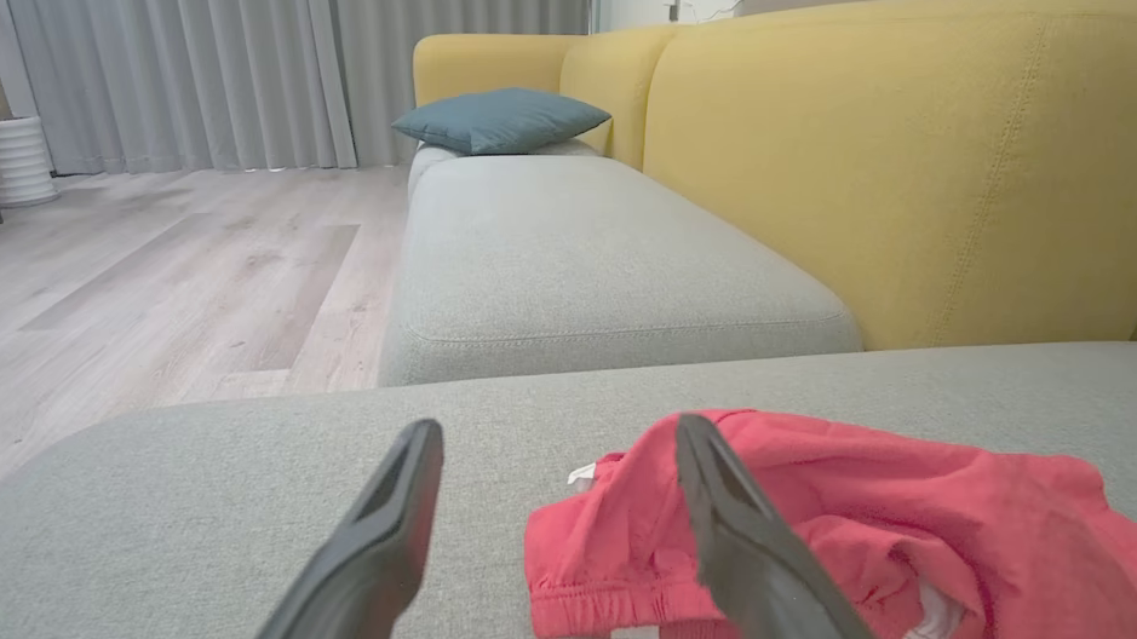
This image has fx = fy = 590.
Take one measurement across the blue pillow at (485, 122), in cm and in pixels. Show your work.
Physical size: about 65.1 cm
Endpoints: (394, 128), (608, 114)
Size in pixels = sqrt((608 - 394)^2 + (128 - 114)^2) = 214 px
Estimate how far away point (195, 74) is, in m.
3.172
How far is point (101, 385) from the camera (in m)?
1.193
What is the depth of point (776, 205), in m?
0.938
